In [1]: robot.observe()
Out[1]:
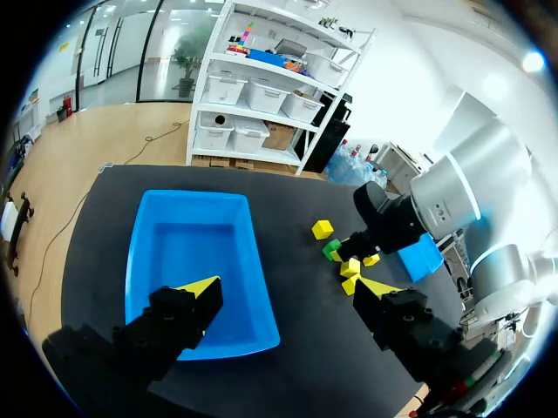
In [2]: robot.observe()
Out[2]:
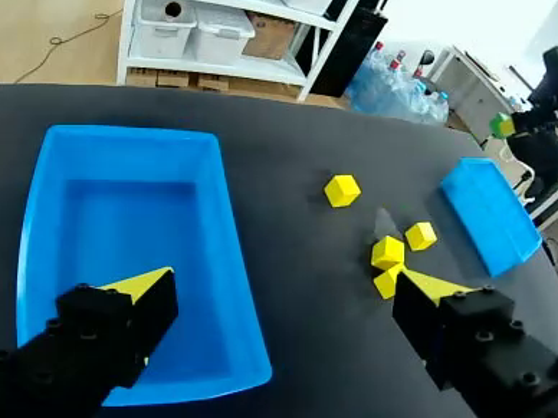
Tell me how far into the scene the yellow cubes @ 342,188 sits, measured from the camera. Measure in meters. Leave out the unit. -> 0.38
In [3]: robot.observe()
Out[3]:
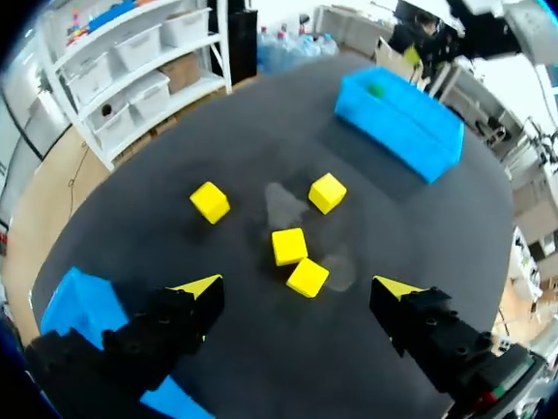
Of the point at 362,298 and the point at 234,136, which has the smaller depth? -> point at 362,298
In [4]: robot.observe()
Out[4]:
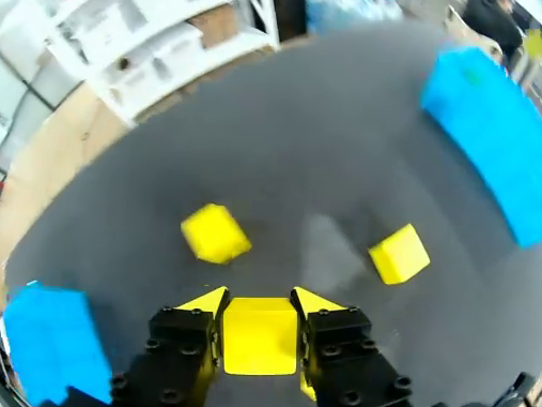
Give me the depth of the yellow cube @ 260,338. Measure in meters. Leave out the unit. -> 0.09
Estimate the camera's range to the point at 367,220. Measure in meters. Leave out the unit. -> 0.18
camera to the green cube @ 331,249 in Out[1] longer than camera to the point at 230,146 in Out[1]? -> No
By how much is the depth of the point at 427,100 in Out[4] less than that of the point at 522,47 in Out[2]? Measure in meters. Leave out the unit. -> 2.01
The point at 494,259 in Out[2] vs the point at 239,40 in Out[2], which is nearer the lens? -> point at 494,259 in Out[2]
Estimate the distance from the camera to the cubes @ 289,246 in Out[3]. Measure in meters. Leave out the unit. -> 0.20
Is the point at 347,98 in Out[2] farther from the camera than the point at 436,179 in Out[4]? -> Yes
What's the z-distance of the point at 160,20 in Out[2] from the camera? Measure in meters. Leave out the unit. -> 1.15
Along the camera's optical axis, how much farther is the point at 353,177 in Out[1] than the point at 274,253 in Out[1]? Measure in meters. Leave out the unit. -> 1.51
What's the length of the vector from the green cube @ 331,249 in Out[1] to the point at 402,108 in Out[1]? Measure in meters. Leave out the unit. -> 2.68
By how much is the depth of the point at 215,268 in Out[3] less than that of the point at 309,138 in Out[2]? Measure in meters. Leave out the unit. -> 0.25
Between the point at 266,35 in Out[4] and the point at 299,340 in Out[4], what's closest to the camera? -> point at 299,340 in Out[4]
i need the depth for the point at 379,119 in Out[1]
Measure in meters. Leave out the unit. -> 2.01
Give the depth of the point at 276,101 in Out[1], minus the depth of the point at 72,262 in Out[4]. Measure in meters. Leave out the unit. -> 1.09
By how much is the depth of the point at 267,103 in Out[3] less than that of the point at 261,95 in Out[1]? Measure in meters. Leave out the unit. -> 0.86
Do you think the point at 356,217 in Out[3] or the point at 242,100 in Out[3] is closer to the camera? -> point at 356,217 in Out[3]
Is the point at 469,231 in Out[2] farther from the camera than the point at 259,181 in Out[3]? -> Yes
